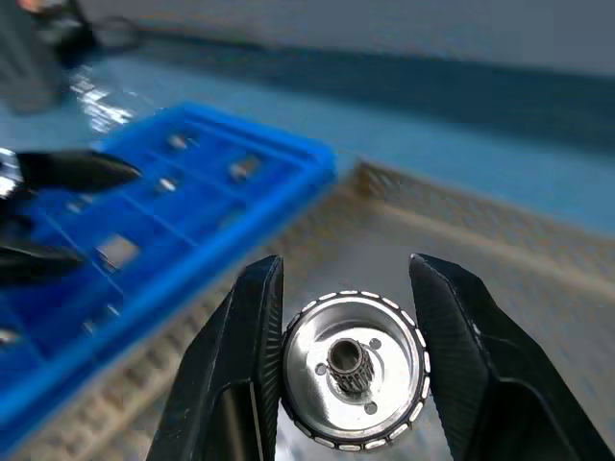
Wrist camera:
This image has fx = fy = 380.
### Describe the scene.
Two black gripper fingers hold a round, silvery metal part with a splined hollow shaft at its center. Behind it, out of focus, are a blue divided tray with small pieces in it and a grey tray with a perforated rim, both on a blue-green surface. Another dark, blurry gripper-like object reaches in from the left.

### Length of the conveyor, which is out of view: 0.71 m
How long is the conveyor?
0.71 m

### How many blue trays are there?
One

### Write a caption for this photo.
A robot gripper holds a round metal part above a workbench with trays.

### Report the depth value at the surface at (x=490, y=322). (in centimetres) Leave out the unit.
6.7

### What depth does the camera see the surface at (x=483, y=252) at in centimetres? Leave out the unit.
26.9

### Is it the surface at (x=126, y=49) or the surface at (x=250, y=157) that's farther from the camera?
surface at (x=126, y=49)

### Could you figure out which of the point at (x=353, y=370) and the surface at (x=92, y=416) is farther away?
surface at (x=92, y=416)

